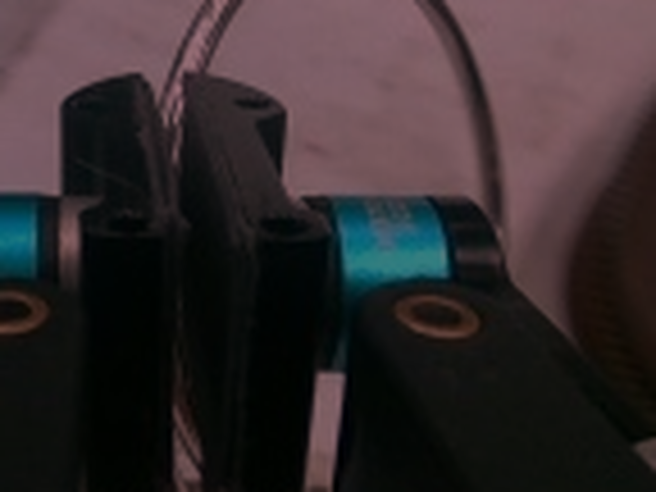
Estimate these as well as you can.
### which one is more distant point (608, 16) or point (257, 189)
point (608, 16)

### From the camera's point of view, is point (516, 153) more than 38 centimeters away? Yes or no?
No

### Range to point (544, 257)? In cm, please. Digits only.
19.1

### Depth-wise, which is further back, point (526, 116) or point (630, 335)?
point (526, 116)

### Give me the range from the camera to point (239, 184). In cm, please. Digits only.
9.3

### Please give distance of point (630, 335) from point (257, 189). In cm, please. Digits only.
8.5

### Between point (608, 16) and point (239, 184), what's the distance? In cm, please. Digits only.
14.6

